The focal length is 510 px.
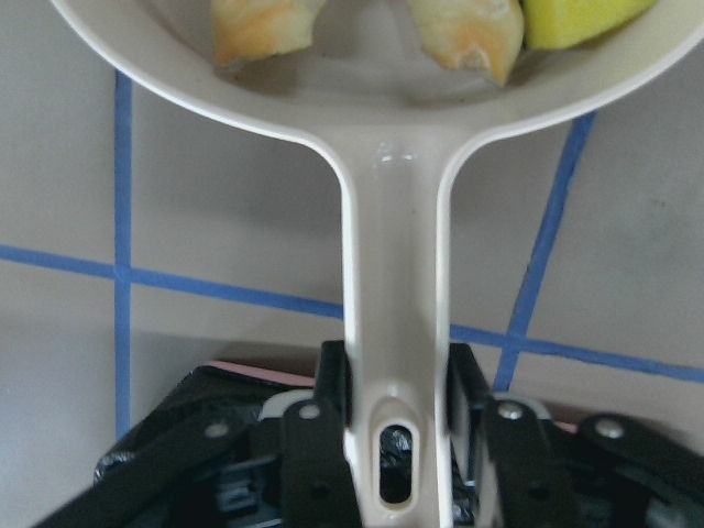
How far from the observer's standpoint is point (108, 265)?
0.993 ft

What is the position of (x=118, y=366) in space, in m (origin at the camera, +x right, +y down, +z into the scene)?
(-0.151, 0.066, 0.321)

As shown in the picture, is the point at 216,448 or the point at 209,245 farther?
the point at 209,245

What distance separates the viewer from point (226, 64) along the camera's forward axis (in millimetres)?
168

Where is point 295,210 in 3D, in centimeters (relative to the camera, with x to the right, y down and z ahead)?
(-3.4, -2.9, 28.0)

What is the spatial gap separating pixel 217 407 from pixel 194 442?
17.5 cm

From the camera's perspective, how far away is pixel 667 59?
0.133 meters

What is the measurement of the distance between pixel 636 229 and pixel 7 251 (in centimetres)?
36.0

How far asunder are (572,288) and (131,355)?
266 millimetres

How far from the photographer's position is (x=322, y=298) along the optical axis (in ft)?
0.965

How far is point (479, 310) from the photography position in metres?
0.289

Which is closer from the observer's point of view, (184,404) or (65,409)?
(184,404)

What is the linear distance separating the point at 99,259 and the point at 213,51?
18.0 cm

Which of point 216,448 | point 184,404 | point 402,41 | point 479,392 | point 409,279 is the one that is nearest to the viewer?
point 216,448

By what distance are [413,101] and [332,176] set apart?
10.4 centimetres

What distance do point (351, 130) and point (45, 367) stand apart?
29.0 centimetres

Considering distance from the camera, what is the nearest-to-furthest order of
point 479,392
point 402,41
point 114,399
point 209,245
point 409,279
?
point 479,392
point 409,279
point 402,41
point 209,245
point 114,399

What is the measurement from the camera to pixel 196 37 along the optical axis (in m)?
0.173

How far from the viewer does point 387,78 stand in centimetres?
18.0

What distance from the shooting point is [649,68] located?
0.439 feet

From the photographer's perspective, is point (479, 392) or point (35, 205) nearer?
point (479, 392)

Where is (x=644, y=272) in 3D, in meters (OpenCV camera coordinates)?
(0.154, 0.005, 0.272)

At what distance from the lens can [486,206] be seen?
0.272 m
